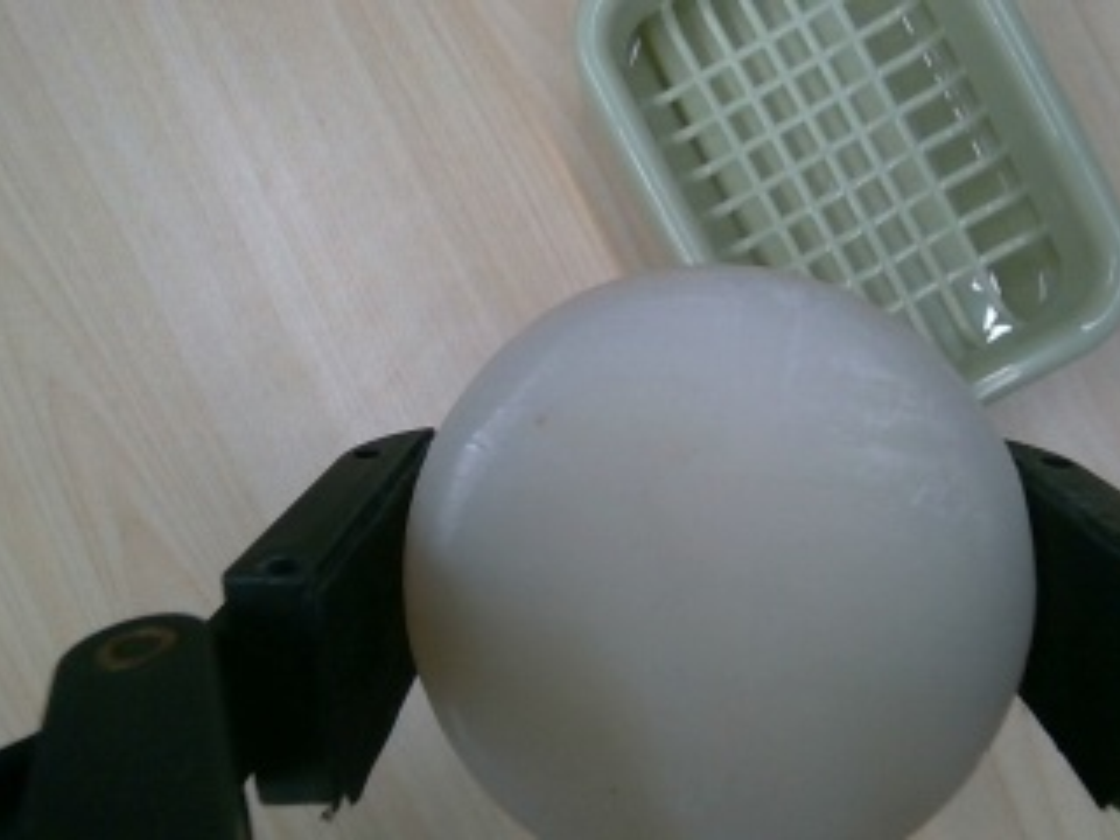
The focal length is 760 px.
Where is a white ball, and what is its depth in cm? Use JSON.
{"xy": [722, 575], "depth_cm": 7.2}
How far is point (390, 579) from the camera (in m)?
0.081
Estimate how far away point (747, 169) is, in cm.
17.7
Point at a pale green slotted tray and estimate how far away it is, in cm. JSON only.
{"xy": [848, 134], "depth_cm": 17.5}
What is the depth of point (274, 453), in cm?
20.5
